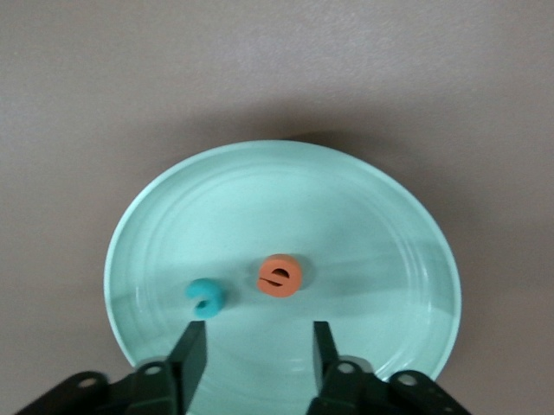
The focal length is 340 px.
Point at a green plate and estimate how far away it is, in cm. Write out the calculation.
Position in the image: (235, 205)
Edges: (110, 321), (440, 231)
Apparent span = √((440 - 110)² + (321 - 231)²) = 342 px
Real span ≈ 18.6 cm
Distance = focal length · real span / apparent span = 340 · 18.6 / 342 = 18.5 cm
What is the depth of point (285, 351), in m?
0.214
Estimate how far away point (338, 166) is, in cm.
16.0
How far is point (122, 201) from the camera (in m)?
0.196
